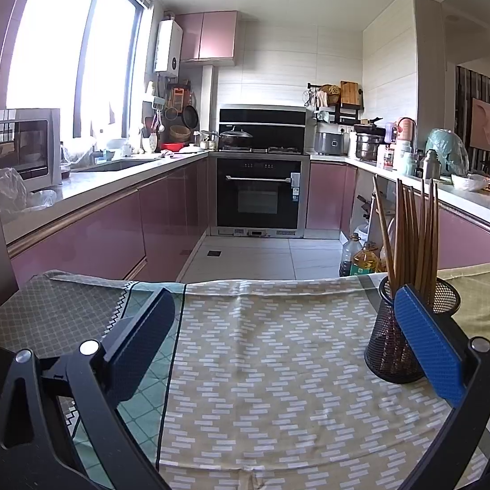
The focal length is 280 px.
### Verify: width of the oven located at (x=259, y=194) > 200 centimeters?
No

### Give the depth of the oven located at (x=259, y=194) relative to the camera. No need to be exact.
I'd say 247 centimeters.

